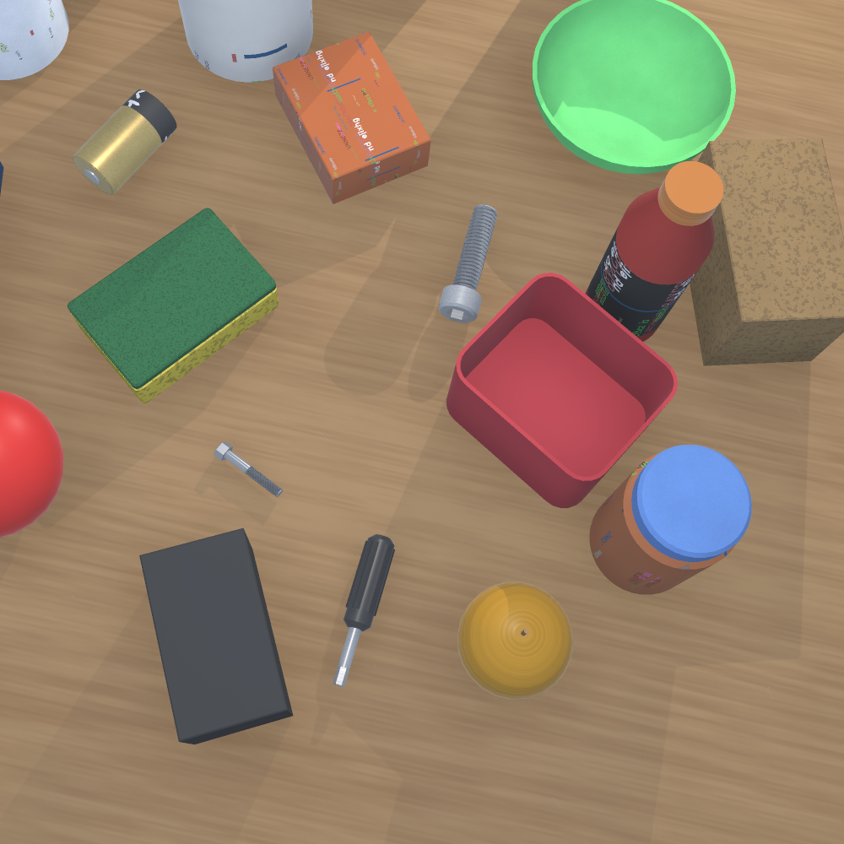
### what is distance of the box at (770, 255) to the camera
61.5 centimetres

### what is distance of the bin at (558, 388) to the camera
65.3 centimetres

### what is distance of the bowl at (632, 83) to the camera
72.5 centimetres

### what is distance of point (601, 489) to the camera
63.8 centimetres

